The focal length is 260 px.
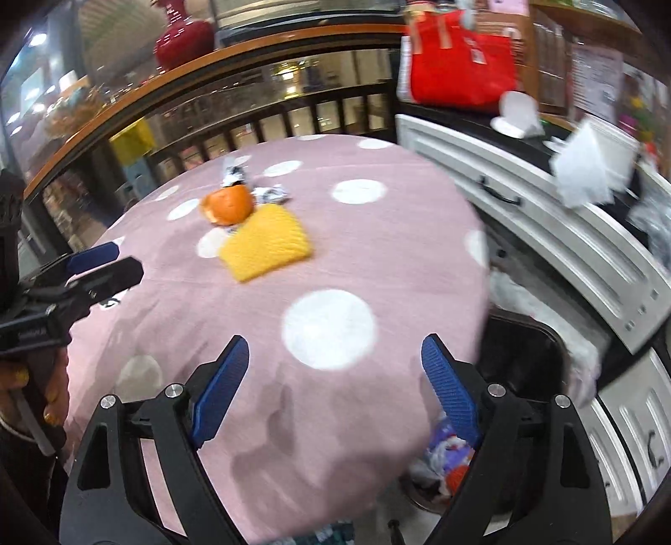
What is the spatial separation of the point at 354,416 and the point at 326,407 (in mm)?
18

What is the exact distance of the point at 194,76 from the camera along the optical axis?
415mm

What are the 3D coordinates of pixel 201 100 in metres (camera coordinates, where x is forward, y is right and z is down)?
(0.915, -0.648, -0.824)

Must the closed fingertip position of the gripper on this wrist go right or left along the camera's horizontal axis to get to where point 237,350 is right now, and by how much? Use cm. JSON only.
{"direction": "left", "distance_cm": 4.3}

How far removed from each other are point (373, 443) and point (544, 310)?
47.9 cm

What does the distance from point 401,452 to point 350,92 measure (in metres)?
1.359

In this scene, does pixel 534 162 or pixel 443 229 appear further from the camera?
pixel 534 162

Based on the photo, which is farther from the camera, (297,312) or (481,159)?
(481,159)

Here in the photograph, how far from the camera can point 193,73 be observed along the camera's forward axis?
0.400 m

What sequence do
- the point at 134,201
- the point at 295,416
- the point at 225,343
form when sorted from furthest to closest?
the point at 134,201
the point at 225,343
the point at 295,416

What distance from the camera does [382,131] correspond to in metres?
1.227

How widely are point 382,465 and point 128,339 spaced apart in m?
0.265

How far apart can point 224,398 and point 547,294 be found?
600mm

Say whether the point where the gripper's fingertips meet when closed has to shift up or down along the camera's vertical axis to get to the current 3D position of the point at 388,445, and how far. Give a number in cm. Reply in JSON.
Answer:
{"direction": "down", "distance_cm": 6.1}

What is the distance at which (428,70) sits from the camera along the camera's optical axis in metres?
0.457

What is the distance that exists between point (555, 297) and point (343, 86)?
1.262m

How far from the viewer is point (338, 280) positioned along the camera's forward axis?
216mm

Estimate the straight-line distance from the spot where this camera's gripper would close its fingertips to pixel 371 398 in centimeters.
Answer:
4.6

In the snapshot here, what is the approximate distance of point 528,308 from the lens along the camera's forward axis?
1.360ft

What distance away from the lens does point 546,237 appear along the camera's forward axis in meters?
0.340

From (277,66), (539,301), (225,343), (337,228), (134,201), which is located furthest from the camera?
(277,66)

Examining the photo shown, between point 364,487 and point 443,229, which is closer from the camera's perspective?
point 364,487

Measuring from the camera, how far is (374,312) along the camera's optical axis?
0.187 metres

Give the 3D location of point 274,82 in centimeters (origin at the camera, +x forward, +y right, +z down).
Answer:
(96.2, -29.4, -90.4)

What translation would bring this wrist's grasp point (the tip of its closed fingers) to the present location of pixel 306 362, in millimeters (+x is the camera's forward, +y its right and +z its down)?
(37, -21, 25)

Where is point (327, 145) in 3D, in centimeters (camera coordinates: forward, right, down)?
(49.0, -1.9, -26.3)

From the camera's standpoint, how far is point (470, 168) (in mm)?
460
